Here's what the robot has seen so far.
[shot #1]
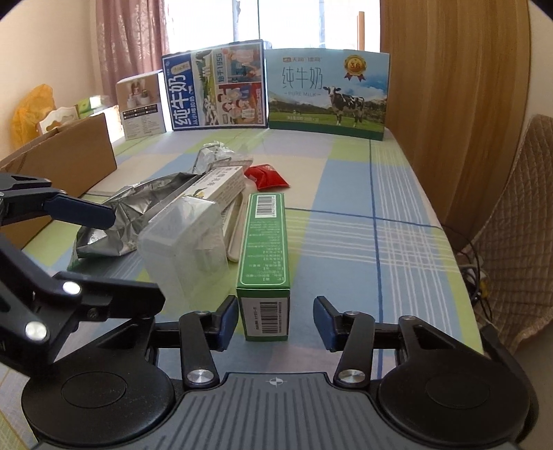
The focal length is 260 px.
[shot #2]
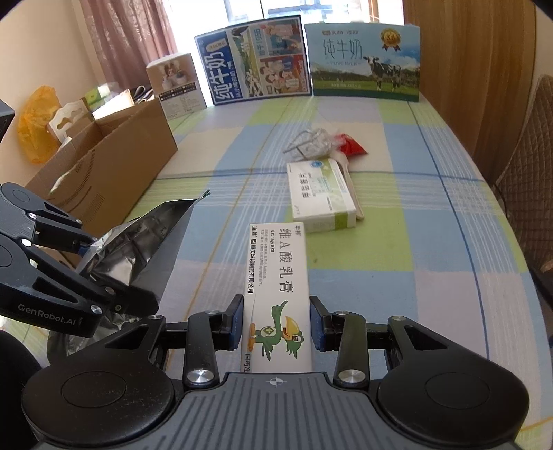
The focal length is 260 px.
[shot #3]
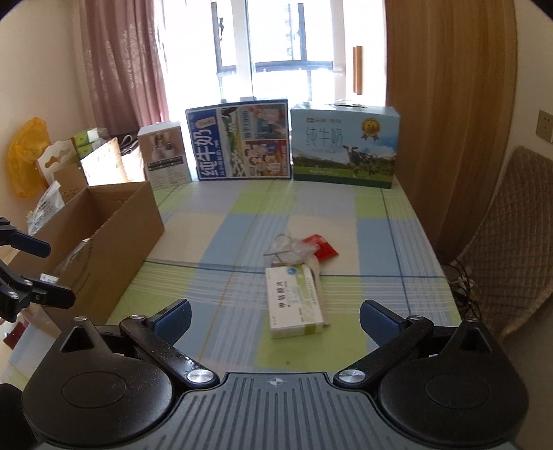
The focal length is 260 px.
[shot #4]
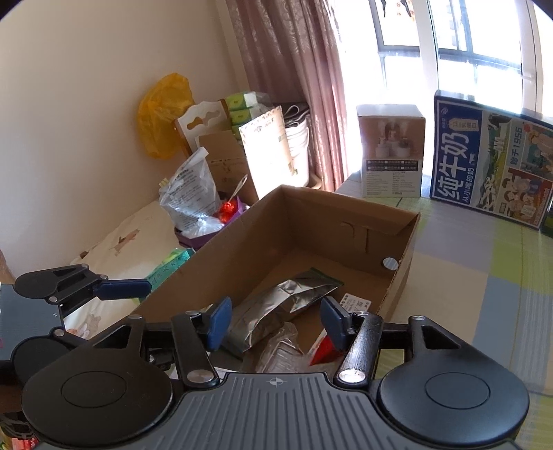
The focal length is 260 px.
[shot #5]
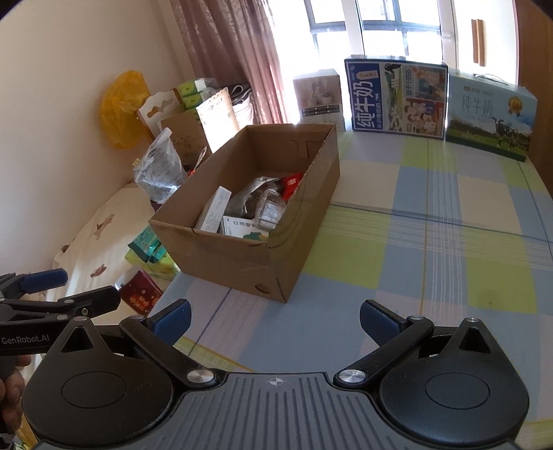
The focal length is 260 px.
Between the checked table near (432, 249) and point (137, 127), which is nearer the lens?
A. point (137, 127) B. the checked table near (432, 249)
B
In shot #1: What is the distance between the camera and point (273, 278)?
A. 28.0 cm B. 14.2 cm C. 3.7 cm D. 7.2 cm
B
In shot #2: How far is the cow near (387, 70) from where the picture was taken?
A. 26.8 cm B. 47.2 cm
B
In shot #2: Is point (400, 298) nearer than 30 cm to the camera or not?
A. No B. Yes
B
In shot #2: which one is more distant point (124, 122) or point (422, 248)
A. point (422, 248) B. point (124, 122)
B
